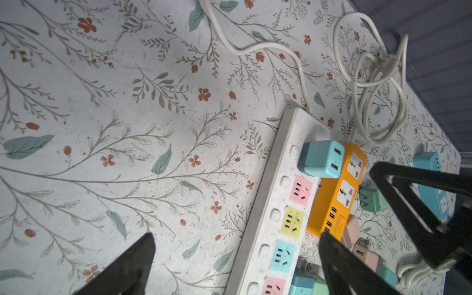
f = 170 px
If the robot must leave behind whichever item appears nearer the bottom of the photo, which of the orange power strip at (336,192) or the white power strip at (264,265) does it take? the orange power strip
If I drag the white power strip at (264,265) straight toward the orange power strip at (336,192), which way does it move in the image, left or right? right
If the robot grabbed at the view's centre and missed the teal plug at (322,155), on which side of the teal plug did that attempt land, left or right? left
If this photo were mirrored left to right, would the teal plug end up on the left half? yes
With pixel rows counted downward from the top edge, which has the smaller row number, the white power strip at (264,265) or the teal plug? the teal plug
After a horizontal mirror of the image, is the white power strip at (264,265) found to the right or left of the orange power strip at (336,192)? right
